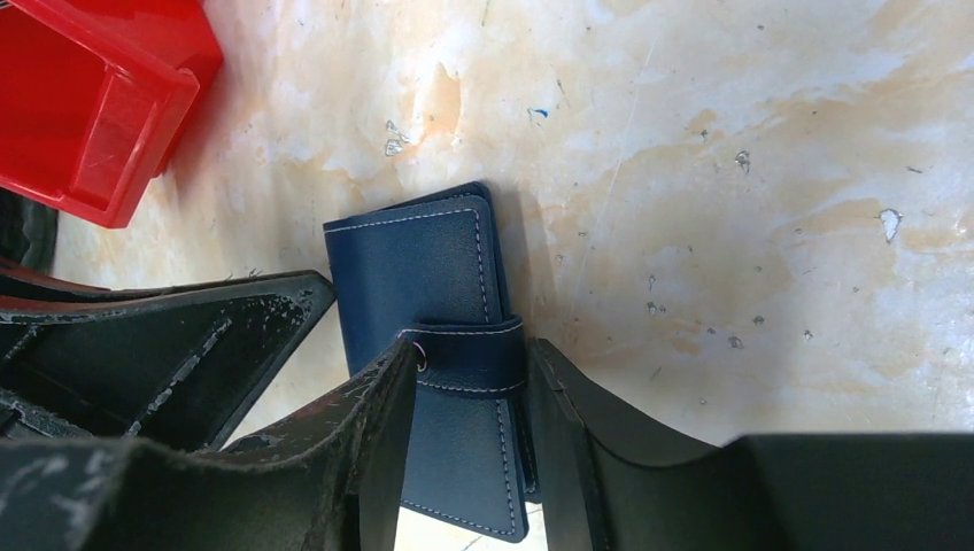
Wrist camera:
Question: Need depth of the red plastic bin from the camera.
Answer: It's roughly 200 millimeters from the lens.

